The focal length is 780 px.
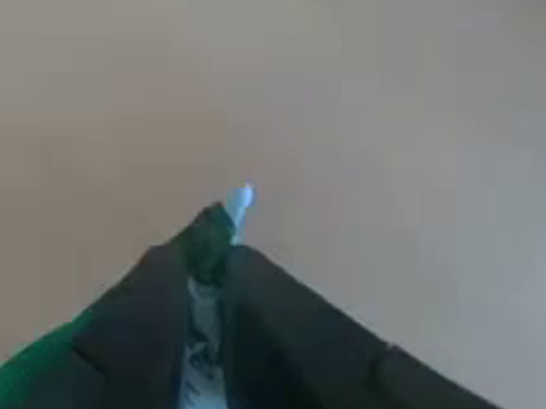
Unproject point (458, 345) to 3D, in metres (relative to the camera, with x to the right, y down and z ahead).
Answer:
(0.031, 0.024, 0.148)

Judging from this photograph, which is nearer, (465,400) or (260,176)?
(465,400)

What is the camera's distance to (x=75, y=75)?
0.428 ft

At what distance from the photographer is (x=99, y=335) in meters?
0.075

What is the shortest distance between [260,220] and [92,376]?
0.075 m

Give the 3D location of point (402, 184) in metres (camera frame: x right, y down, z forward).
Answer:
(0.022, -0.004, 0.143)

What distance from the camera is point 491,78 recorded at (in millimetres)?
143

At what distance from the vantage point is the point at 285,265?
14.1 centimetres

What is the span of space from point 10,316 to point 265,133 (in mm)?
55

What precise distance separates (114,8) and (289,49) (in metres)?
0.031

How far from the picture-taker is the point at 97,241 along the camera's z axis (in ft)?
0.442

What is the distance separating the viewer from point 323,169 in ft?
0.460

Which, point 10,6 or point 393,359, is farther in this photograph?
point 10,6

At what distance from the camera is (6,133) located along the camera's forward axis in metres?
0.129

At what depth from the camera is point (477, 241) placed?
14.7 cm

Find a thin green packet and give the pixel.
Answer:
(32, 366)

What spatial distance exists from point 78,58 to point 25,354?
5.2 centimetres

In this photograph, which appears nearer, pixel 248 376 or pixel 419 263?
pixel 248 376
